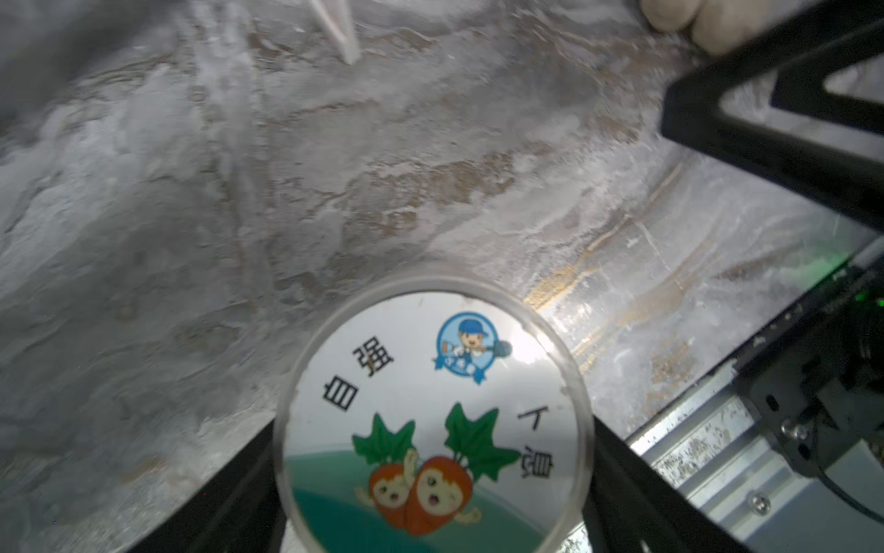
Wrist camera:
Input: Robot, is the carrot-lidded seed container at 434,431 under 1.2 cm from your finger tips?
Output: no
